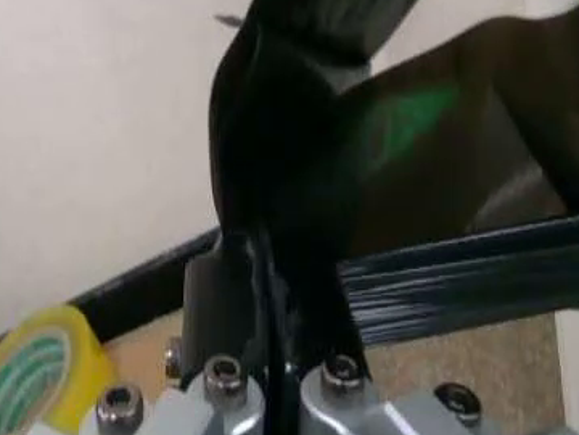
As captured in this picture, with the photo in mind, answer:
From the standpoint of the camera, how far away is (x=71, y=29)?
1.310ft

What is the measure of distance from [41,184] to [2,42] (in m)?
0.103

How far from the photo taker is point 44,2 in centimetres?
38.7

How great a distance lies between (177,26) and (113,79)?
0.065 meters

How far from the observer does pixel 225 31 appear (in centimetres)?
42.4

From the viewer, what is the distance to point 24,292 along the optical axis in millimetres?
500

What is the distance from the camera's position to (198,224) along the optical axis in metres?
0.500

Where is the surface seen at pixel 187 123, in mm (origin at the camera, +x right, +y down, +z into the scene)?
(-90, -61, 452)

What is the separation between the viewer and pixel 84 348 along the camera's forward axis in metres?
0.373

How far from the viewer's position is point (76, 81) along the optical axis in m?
0.418

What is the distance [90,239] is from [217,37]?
0.637ft

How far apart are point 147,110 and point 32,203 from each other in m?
0.133

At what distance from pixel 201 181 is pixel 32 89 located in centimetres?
16.0

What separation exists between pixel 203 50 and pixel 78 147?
130 millimetres

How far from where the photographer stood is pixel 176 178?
1.555ft

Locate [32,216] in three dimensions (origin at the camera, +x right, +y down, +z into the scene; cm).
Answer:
(-24.4, 0.0, 46.5)

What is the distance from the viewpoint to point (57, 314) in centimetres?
40.9

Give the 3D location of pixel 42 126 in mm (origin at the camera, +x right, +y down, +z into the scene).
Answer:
(-215, -60, 430)
